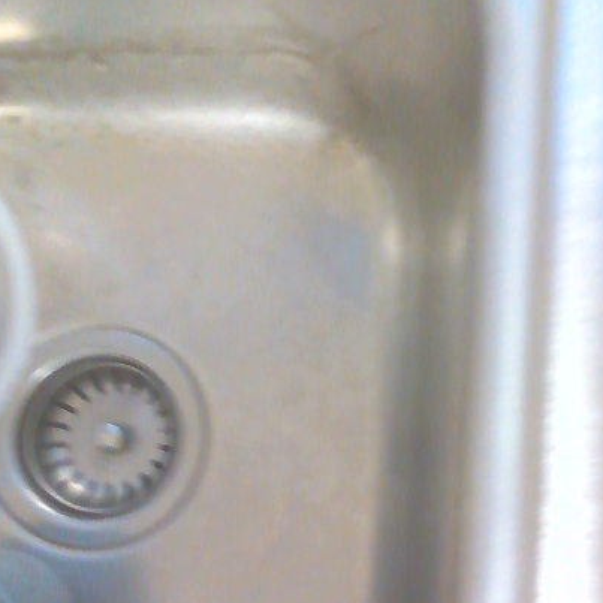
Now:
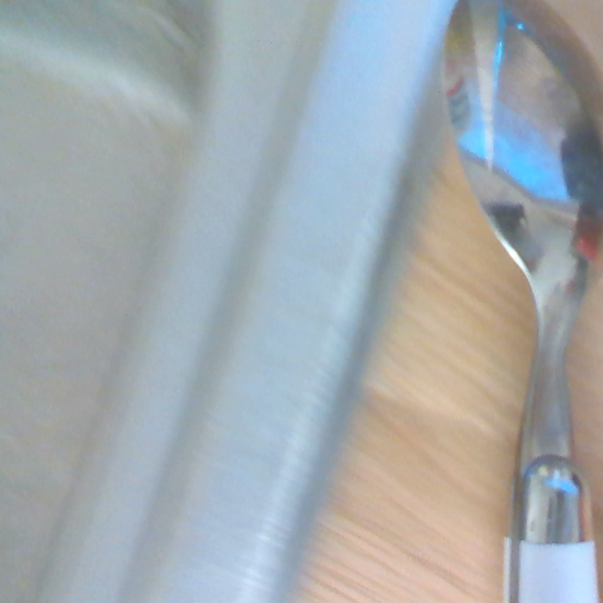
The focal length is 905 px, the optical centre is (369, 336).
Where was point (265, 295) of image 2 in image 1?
[558, 128]
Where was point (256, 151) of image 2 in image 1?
[523, 47]
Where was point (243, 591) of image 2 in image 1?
out of view
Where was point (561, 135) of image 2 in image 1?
out of view
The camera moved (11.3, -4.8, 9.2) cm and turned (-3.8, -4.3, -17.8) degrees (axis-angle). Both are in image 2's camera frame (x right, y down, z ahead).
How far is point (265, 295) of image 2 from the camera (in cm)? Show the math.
In image 1: (558, 128)
Lens distortion: small
With the camera's turn undone = (558, 128) rotated by (3.8, 4.3, 17.8) degrees = (699, 141)
Shift in x = 699 - 265 = 434 px
Pixels from centre = 699 - 369 = 330 px
Depth = (focal length * move right - pixels from centre * move ahead) / shift = (905 * 11.3 - 330 * 9.2) / 434 = (10226.5 - 3036) / 434 = 7190.5 / 434 = 16.6 cm
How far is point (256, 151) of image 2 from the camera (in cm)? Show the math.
In image 1: (523, 47)
Lens distortion: small
With the camera's turn undone = (523, 47) rotated by (3.8, 4.3, 17.8) degrees = (692, 49)
Shift in x = 692 - 256 = 436 px
Pixels from centre = 692 - 369 = 323 px
Depth = (focal length * move right - pixels from centre * move ahead) / shift = (905 * 11.3 - 323 * 9.2) / 436 = (10226.5 - 2971.6) / 436 = 7254.9 / 436 = 16.6 cm
